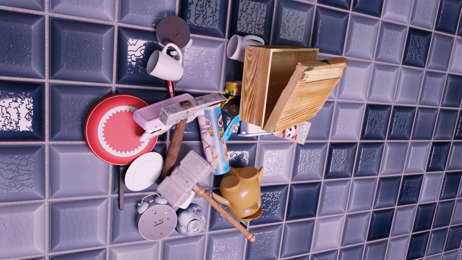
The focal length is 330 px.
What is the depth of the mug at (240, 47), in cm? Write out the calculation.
Edge pixels: (227, 44), (264, 44)
Real size across the view ≈ 11.6 cm
Apparent size = 264 − 227 = 37 px
Depth = focal length × real size ÷ apparent size = 330 × 11.6 ÷ 37 = 103.5 cm
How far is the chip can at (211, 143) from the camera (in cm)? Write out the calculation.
Edge pixels: (208, 106), (219, 175)
Real size across the view ≈ 22.3 cm
Apparent size = √((219 − 208)² + (175 − 106)²) = 70 px
Depth = focal length × real size ÷ apparent size = 330 × 22.3 ÷ 70 = 105.1 cm
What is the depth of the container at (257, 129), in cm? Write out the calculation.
Edge pixels: (240, 123), (278, 132)
Real size across the view ≈ 13.5 cm
Apparent size = √((278 − 240)² + (132 − 123)²) = 39 px
Depth = focal length × real size ÷ apparent size = 330 × 13.5 ÷ 39 = 114.2 cm
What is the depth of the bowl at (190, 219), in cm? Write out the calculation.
Edge pixels: (190, 203), (190, 236)
Real size across the view ≈ 11.0 cm
Apparent size = 236 − 203 = 33 px
Depth = focal length × real size ÷ apparent size = 330 × 11.0 ÷ 33 = 110.0 cm
